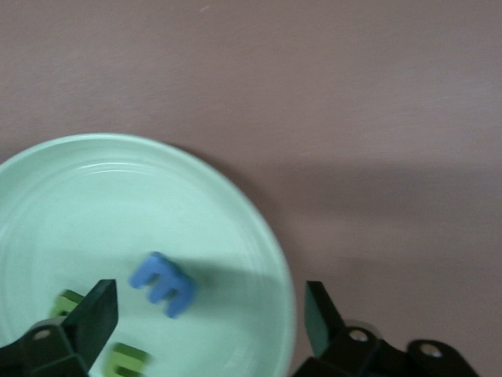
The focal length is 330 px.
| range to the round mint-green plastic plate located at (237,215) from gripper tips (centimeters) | 4.7 |
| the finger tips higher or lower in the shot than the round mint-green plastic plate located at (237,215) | lower |
